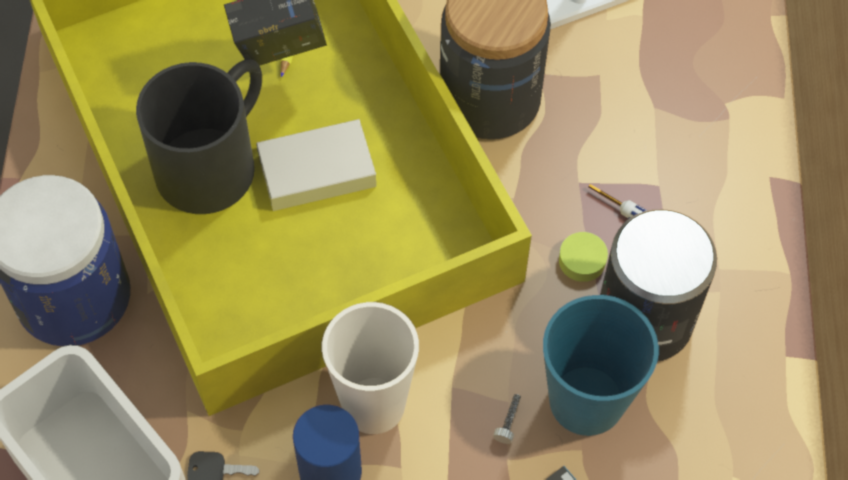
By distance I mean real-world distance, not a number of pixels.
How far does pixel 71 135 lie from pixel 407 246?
0.948 feet

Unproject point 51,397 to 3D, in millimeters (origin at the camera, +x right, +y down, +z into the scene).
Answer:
(-267, 113, 1129)

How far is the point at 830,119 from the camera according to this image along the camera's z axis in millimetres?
1477

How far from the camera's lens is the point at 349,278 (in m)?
1.201

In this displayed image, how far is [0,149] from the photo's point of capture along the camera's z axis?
211.4cm

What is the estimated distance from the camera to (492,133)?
1250 millimetres

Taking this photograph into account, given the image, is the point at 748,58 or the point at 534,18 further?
the point at 748,58

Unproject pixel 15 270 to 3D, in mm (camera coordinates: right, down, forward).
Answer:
(-280, 21, 1077)

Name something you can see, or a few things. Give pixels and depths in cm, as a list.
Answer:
- key (214, 467): 112.8 cm
- cylinder (327, 444): 106.4 cm

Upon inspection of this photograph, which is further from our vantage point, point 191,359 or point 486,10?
point 486,10

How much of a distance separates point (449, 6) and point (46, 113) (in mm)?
348

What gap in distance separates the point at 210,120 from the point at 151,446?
0.950 feet

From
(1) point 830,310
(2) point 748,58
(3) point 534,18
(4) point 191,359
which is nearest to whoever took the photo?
(4) point 191,359

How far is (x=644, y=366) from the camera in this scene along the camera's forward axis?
1.095m

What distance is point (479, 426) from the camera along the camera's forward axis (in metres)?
1.148

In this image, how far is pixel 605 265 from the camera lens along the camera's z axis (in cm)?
120.7

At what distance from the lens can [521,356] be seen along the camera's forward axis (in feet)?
3.855

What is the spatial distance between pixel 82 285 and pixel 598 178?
41.4 centimetres
